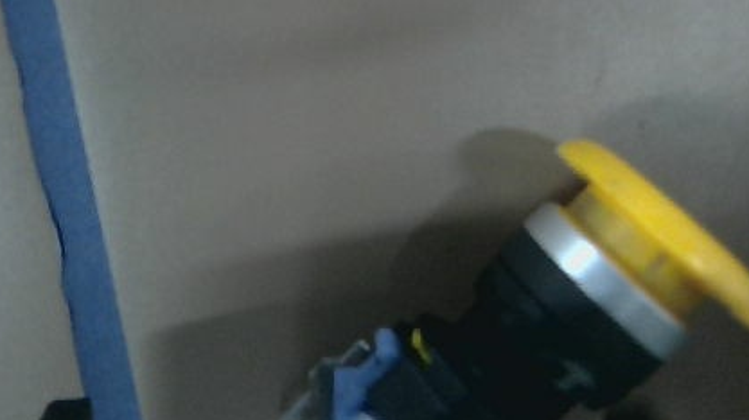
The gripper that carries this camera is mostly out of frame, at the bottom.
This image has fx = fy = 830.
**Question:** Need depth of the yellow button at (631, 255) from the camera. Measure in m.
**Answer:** 0.124

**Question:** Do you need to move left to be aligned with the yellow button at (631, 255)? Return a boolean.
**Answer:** false

